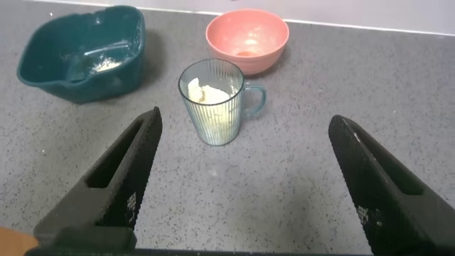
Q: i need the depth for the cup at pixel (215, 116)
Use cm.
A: about 29.3 centimetres
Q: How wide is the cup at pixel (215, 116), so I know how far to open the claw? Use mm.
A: about 106 millimetres
